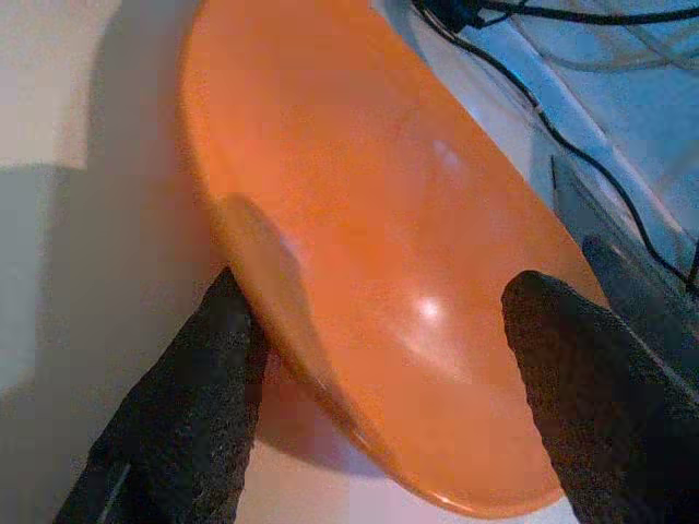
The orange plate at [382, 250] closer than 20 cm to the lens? yep
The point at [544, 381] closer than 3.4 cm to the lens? nope
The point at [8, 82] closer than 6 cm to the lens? nope
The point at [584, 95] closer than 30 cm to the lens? nope
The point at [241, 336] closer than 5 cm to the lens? nope
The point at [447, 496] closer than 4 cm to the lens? nope
